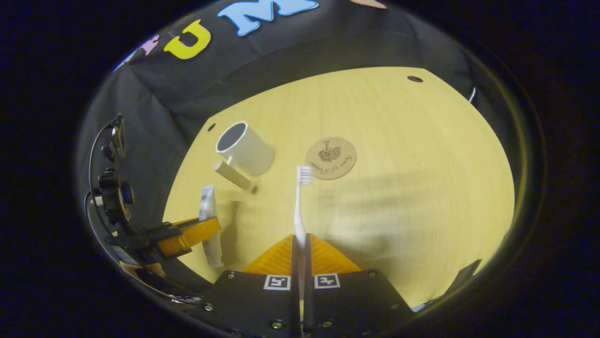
distance the toothbrush at (298, 215) to the point at (321, 178)	4.6 inches
farther from viewpoint the toothbrush at (298, 215) vs the point at (418, 157)	The point at (418, 157)
the point at (410, 98) depth (from camera)	10.6 inches
farther from lens, the point at (326, 281) or the point at (248, 83)	The point at (248, 83)
the point at (247, 214) camera range	10.9 inches
camera range to the point at (321, 178)	10.2 inches
depth to the point at (354, 281)	2.4 inches
distance from the point at (354, 281) to the point at (248, 83)	31.2 inches
